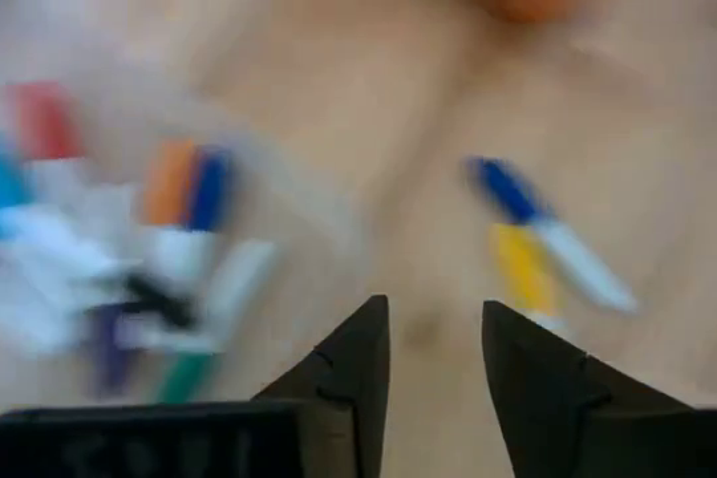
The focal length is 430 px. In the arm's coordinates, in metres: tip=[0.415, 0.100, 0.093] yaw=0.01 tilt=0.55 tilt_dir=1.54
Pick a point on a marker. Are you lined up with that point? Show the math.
Marker: at (529, 211)
Where the gripper would land: (422, 322)
Gap right in the image ~ 0.046 m
Gap up in the image ~ 0.048 m
Image right, in the arm's axes = (cos(yaw), sin(yaw)) = (cos(0.01), sin(0.01)) = (1.000, 0.010)
Image up, in the arm's axes = (-sin(yaw), cos(yaw)) = (-0.010, 1.000)
Move = gap right * image right + gap up * image up = 0.046 * (1.000, 0.010) + 0.048 * (-0.010, 1.000) = (0.046, 0.048) m
Target = tip + move = (0.415, 0.100) + (0.046, 0.048) = (0.461, 0.148) m
Distance to move = sqrt(0.046**2 + 0.048**2) = 0.066 m
Lined up (within 0.02 m)? 0.066 >= 0.02, so no
